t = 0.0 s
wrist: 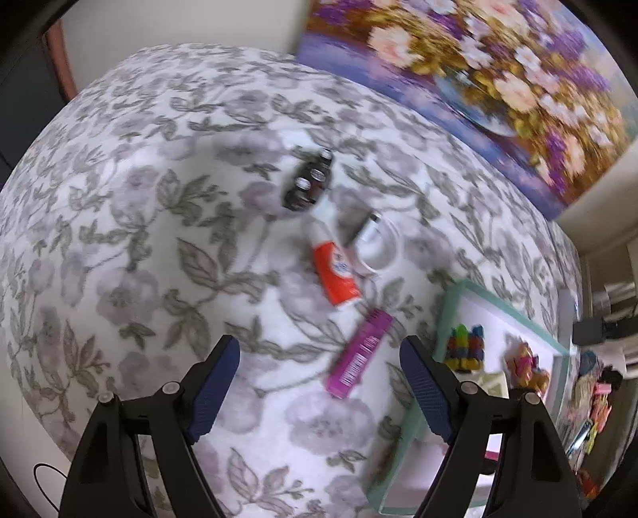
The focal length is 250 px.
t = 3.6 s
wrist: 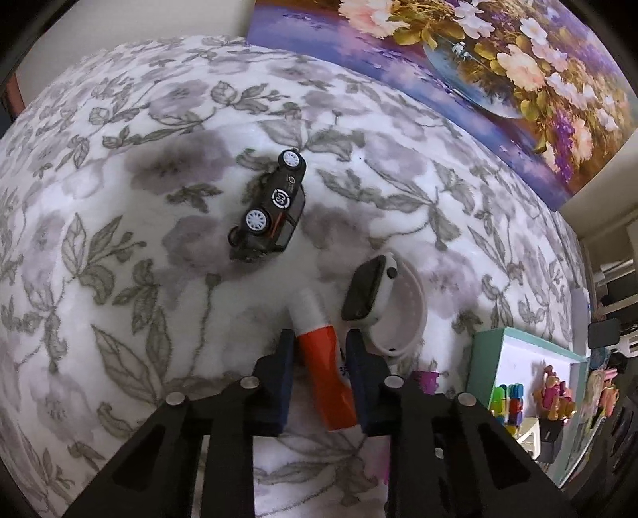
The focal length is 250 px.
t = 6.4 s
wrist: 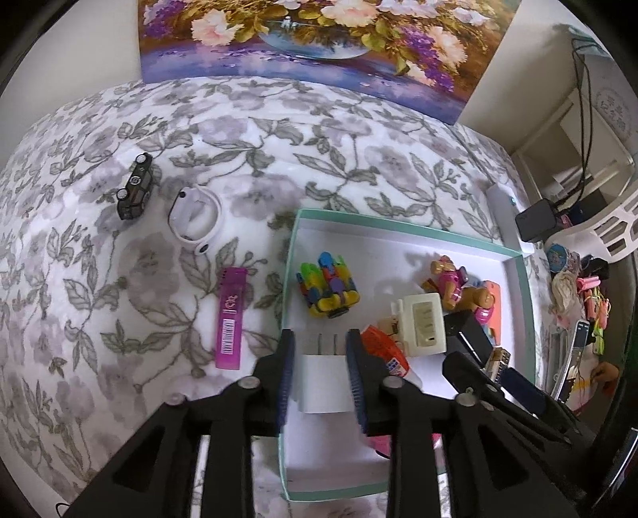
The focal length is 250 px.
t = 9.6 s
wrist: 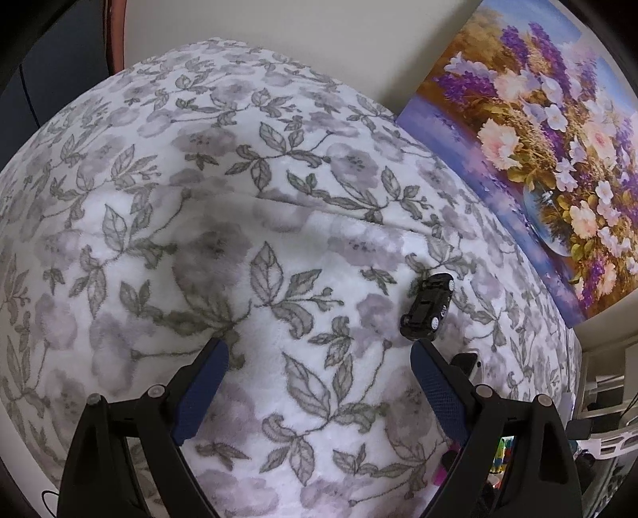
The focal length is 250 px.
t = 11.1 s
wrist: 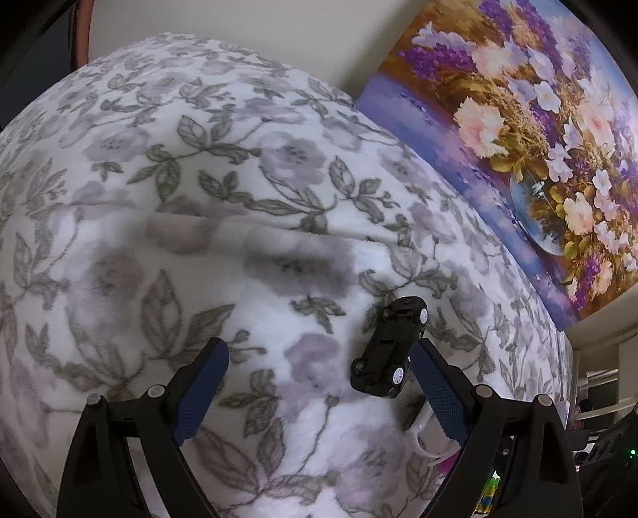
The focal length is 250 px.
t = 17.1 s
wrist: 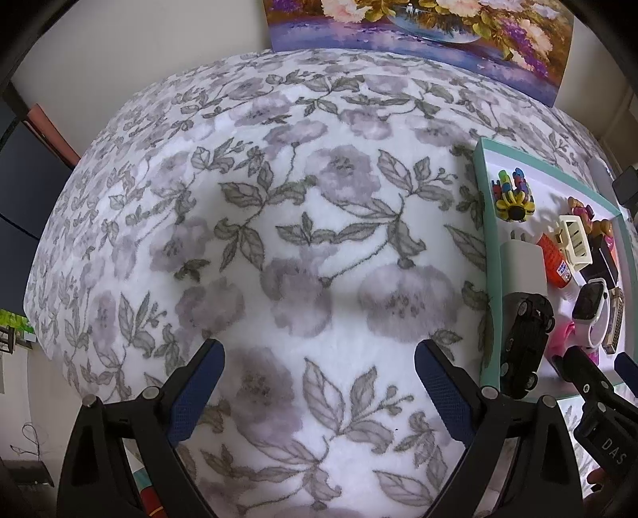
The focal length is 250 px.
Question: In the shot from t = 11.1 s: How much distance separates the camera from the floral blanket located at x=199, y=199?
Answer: about 0.155 meters

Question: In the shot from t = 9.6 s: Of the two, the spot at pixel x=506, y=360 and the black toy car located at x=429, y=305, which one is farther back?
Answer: the spot at pixel x=506, y=360

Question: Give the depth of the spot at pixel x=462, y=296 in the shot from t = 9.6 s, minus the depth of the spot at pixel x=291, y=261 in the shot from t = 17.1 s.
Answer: 0.054 meters

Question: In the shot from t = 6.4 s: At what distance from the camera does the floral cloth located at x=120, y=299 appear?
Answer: about 0.166 meters

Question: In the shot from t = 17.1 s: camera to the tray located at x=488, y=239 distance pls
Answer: about 0.162 meters

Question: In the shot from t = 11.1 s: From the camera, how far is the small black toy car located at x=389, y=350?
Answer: about 0.139 meters

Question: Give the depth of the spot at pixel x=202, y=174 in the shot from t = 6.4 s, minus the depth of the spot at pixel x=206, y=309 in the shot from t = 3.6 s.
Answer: 0.097 meters

